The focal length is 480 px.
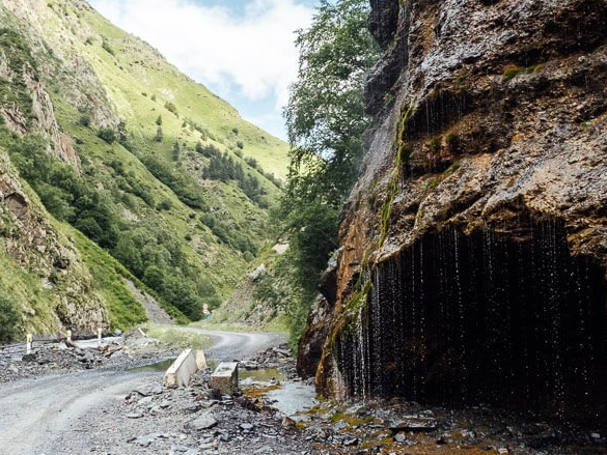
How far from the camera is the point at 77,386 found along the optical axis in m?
17.6

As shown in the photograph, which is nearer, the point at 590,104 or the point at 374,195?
the point at 590,104

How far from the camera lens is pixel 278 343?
3667cm

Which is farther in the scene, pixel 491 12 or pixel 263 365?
pixel 263 365

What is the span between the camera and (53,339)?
28.6 meters

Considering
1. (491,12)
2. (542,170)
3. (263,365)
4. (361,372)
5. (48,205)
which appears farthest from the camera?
(48,205)

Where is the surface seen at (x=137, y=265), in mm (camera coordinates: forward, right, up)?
(75564, -26617, -6174)

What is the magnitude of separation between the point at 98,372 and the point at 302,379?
10.1 m

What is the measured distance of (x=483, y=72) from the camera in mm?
11080

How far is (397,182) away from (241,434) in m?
7.30

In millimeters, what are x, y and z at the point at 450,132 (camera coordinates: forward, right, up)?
(11480, 3411, 2215)

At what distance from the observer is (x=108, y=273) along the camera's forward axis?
64.0 metres

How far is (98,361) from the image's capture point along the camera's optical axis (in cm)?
2632

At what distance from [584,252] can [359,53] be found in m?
20.7

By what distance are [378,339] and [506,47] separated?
764 centimetres

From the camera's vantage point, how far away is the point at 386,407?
40.5 ft

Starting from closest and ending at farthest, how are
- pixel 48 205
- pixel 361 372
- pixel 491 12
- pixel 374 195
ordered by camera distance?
1. pixel 491 12
2. pixel 361 372
3. pixel 374 195
4. pixel 48 205

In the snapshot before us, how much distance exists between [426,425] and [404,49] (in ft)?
47.9

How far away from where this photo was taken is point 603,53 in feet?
30.8

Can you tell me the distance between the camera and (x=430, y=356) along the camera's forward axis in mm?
12307

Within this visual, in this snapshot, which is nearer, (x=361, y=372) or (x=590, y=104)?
(x=590, y=104)

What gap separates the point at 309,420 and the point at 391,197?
20.7ft

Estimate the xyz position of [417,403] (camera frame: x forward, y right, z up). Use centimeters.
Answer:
(1234, 289, -451)
